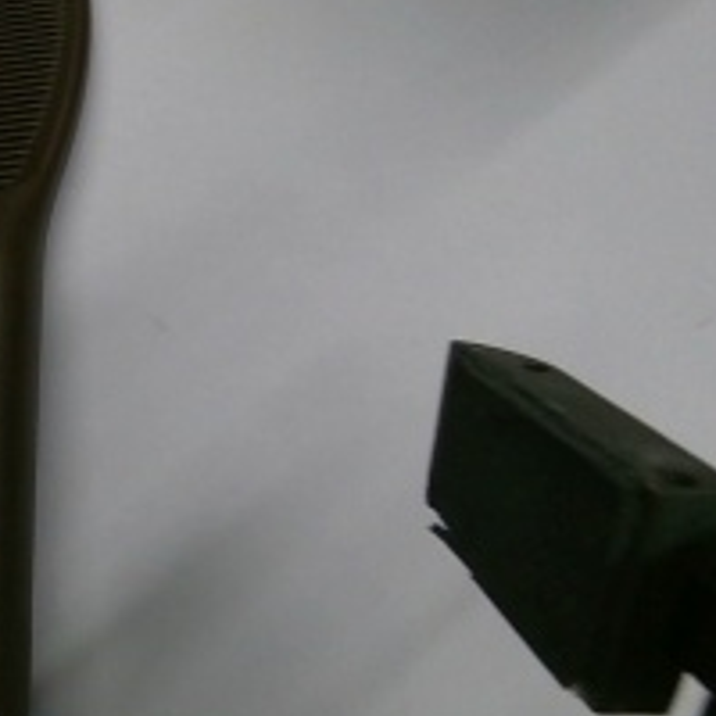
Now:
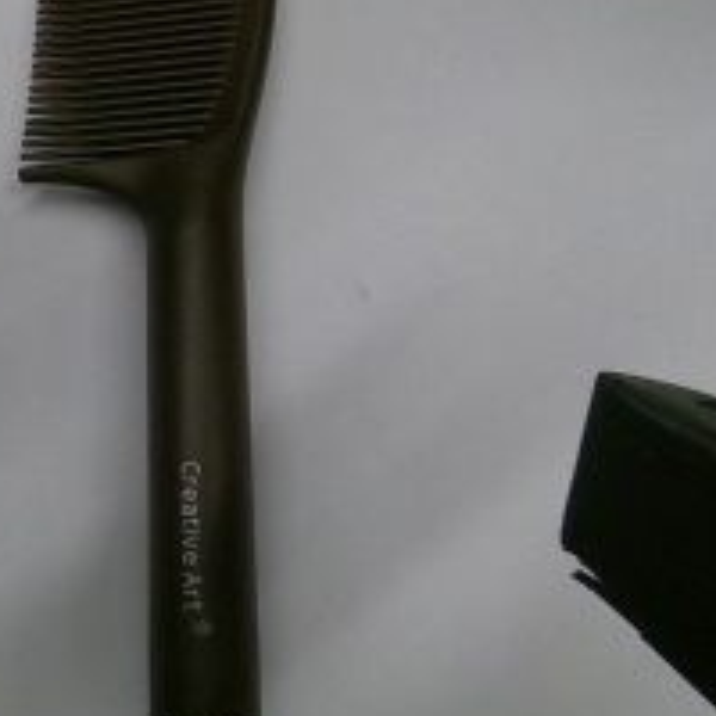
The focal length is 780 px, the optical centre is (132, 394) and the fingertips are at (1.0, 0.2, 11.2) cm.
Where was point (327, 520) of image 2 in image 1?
[117, 529]
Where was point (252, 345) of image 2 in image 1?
[53, 370]
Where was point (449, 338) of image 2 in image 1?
[240, 362]
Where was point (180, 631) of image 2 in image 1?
out of view
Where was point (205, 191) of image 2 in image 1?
[8, 227]
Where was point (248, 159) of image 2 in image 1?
[57, 205]
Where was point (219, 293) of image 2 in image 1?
[11, 314]
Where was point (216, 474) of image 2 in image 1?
out of view
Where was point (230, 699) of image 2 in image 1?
out of view
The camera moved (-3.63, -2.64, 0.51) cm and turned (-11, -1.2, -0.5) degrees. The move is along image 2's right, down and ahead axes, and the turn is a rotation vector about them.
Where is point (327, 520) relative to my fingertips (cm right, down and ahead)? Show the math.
Same point in image 1: (117, 529)
Lens distortion: small
With the camera's turn undone = (117, 529) rotated by (11, 1.2, 0.5) degrees = (133, 378)
Parallax in x = 133 - 327 = -194 px
Pixels from centre = 133 - 132 = 1 px
Depth = (focal length * move right - pixels from centre * move ahead) / parallax = (780 * (-3.63) - 1 * 0.51) / (-194) = (-2831.4 - 0.51) / (-194) = -2831.91 / (-194) = 14.6 cm
Right of the camera = (x - centre x) * depth / focal length = (327 - 132) * 14.6 / 780 = 3.6 cm
Down from the camera = (y - centre y) * depth / focal length = (520 - 394) * 14.6 / 780 = 2.4 cm
From the fingertips = (right, down, depth) - fingertips = (3.6, 2.4, 14.6) - (1.0, 0.2, 11.2) = (2.6, 2.2, 3.4) cm
Between the fingers? no
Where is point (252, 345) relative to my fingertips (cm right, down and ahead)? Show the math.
Same point in image 1: (53, 370)
Lens distortion: small
With the camera's turn undone = (53, 370) rotated by (11, 1.2, 0.5) degrees = (69, 217)
Parallax in x = 69 - 252 = -183 px
Pixels from centre = 69 - 132 = -63 px
Depth = (focal length * move right - pixels from centre * move ahead) / parallax = (780 * (-3.63) - (-63) * 0.51) / (-183) = (-2831.4 - (-32.13)) / (-183) = -2799.27 / (-183) = 15.3 cm
Right of the camera = (x - centre x) * depth / focal length = (252 - 132) * 15.3 / 780 = 2.4 cm
Down from the camera = (y - centre y) * depth / focal length = (345 - 394) * 15.3 / 780 = -1.0 cm
From the fingertips = (right, down, depth) - fingertips = (2.4, -1.0, 15.3) - (1.0, 0.2, 11.2) = (1.4, -1.2, 4.1) cm
Between the fingers? no
